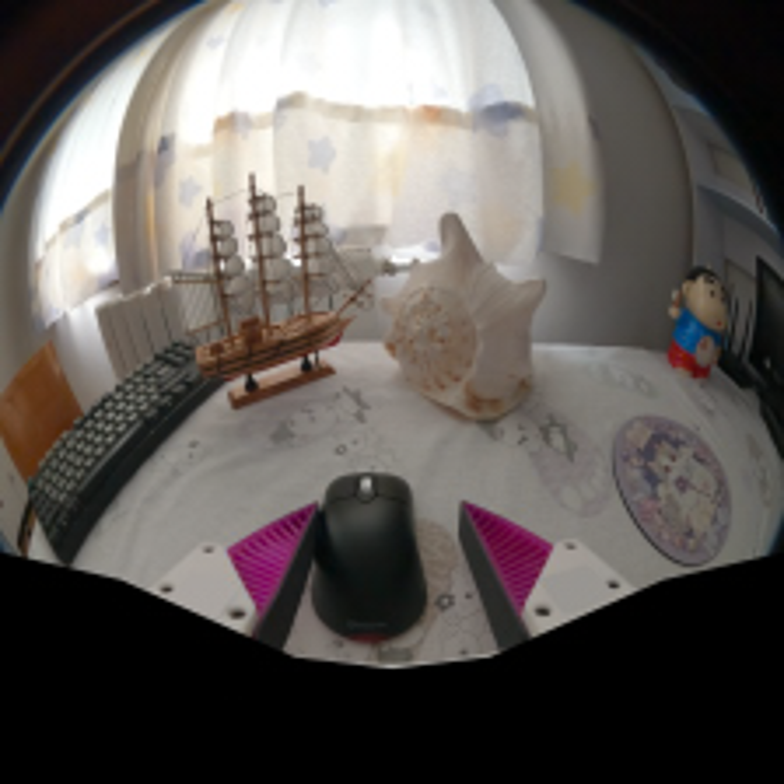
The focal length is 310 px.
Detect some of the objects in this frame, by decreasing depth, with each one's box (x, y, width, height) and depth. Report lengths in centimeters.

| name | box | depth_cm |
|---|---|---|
| wooden model ship | [196, 178, 175, 232] | 30.3 |
| large white seashell | [382, 214, 164, 206] | 28.7 |

